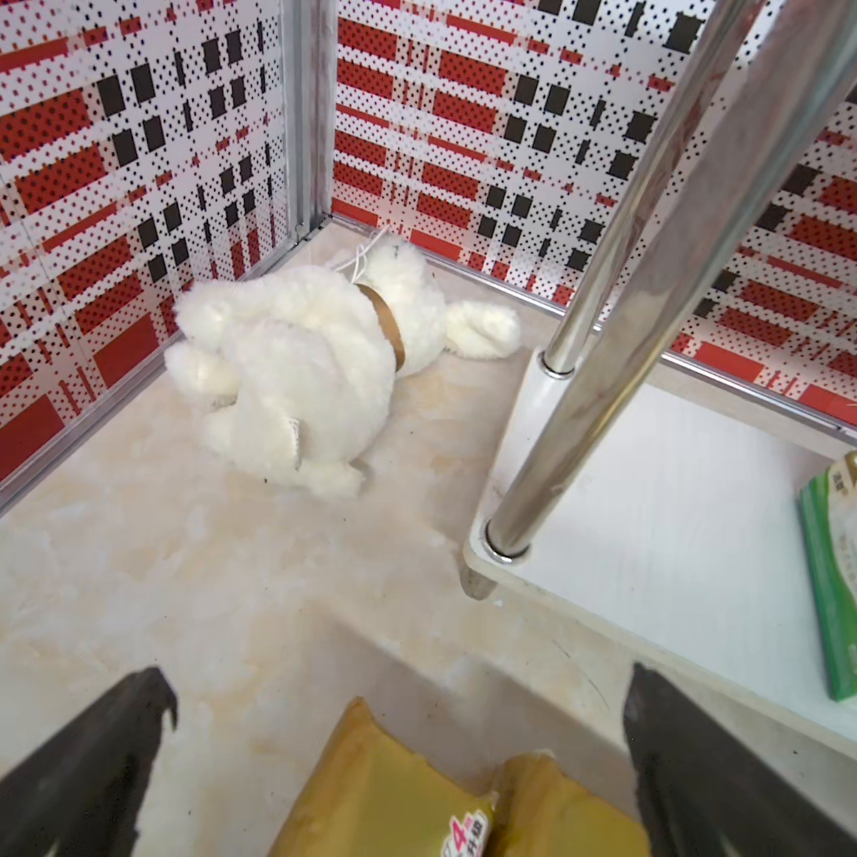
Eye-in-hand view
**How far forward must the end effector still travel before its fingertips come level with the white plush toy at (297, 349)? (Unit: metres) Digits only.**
0.220

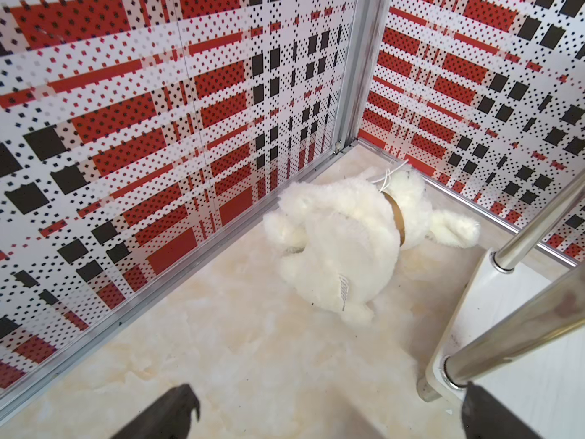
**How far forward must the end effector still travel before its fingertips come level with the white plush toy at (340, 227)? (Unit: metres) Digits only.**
0.193

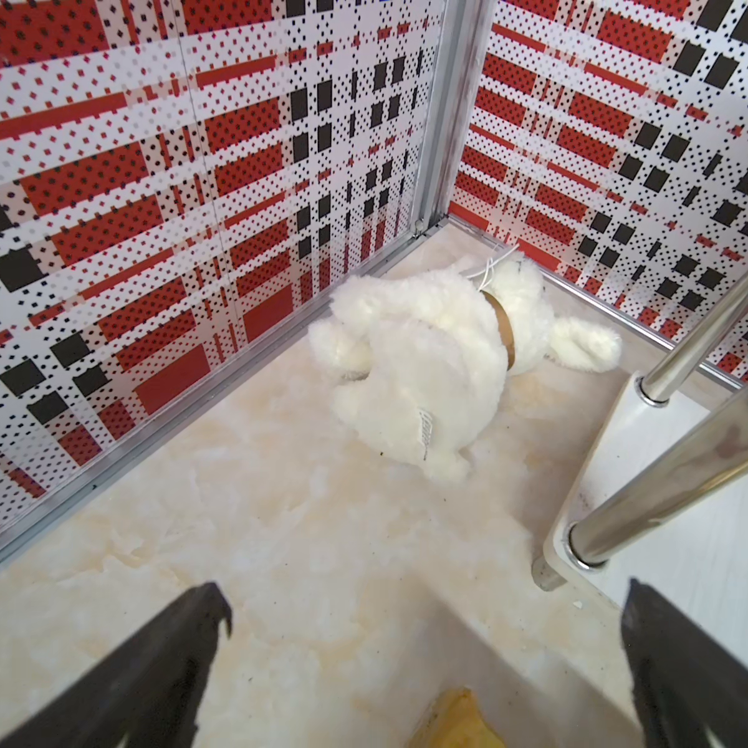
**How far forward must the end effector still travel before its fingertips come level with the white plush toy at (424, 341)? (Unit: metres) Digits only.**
0.203

